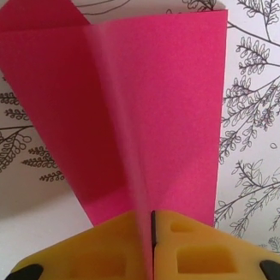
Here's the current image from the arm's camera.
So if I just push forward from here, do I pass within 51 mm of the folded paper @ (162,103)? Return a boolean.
true

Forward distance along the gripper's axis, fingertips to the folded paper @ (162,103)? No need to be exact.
3 cm

